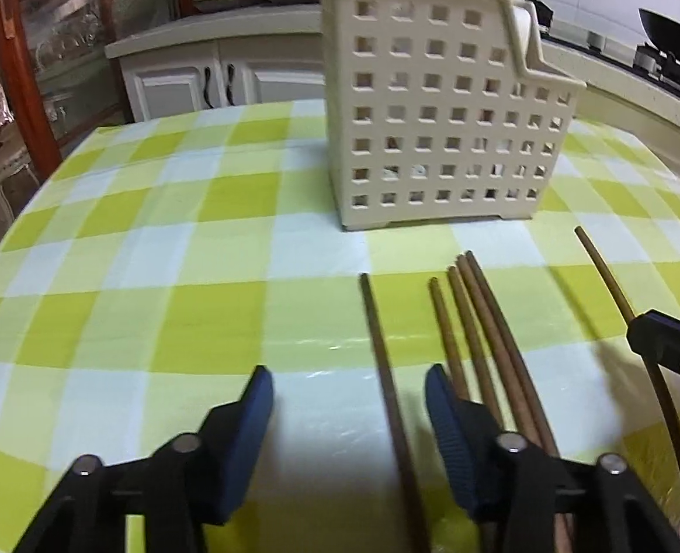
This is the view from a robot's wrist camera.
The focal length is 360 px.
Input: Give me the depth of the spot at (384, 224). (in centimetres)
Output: 22 centimetres
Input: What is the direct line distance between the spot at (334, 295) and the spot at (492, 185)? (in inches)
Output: 5 inches
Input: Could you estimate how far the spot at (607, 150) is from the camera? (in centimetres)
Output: 34 centimetres
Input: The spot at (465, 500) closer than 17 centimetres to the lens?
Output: Yes
